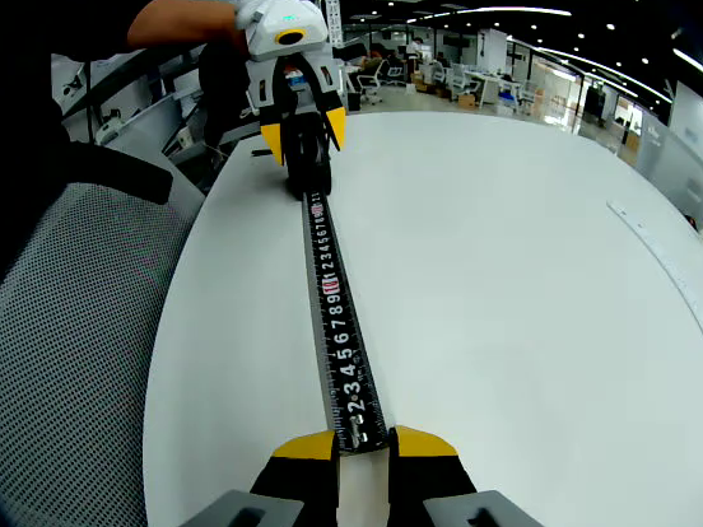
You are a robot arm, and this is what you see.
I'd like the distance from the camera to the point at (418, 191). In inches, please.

11 in

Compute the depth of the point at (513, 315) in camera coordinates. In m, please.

0.16 m

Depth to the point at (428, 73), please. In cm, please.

374 cm

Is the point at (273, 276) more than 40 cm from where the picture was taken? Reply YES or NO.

NO

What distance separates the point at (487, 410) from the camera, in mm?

118 mm

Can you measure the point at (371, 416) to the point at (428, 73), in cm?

518 cm

